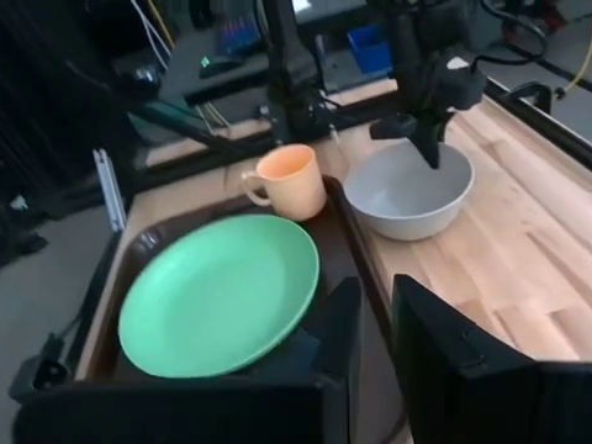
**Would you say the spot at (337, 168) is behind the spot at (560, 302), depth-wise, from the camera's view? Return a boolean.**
true

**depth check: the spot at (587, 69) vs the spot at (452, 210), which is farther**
the spot at (587, 69)

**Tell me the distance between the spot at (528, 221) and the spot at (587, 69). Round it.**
264 cm

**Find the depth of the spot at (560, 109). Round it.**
214 cm

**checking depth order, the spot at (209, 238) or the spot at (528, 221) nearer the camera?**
the spot at (528, 221)

